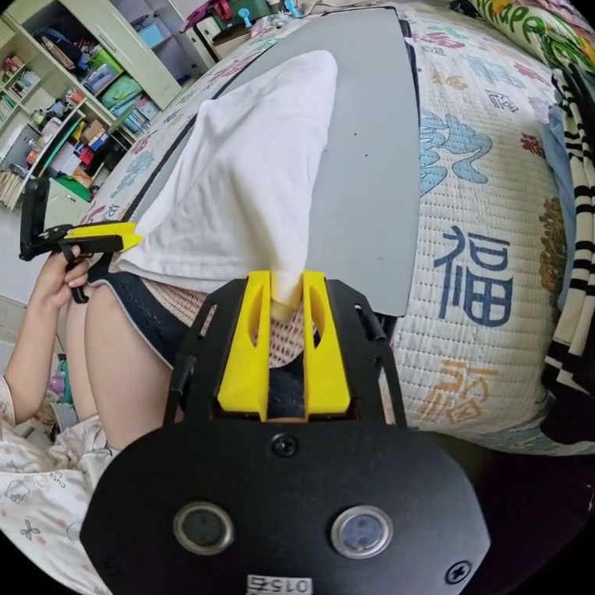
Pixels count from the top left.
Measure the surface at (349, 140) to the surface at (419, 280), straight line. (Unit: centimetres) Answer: 21.9 cm
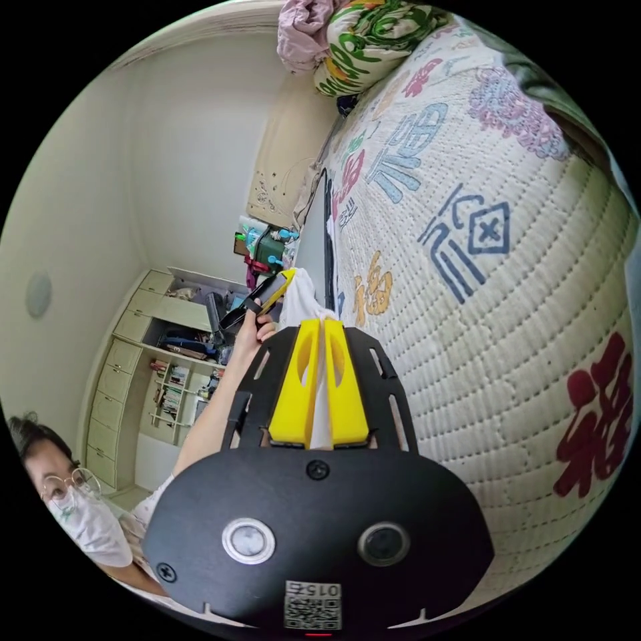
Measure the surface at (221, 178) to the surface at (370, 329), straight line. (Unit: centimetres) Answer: 297.7 cm
